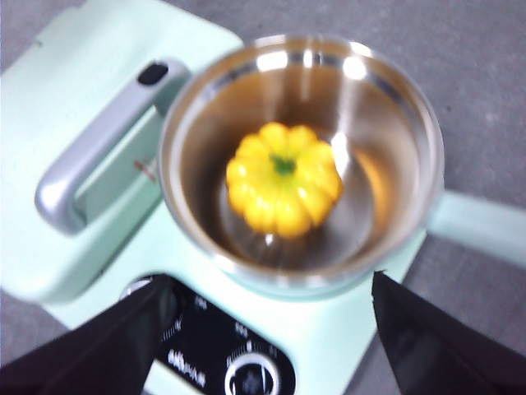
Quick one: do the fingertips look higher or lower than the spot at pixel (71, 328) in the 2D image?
Higher.
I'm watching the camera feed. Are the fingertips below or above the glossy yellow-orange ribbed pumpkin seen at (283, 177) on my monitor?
Below.
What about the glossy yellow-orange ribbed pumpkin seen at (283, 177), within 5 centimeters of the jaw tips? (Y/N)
N.
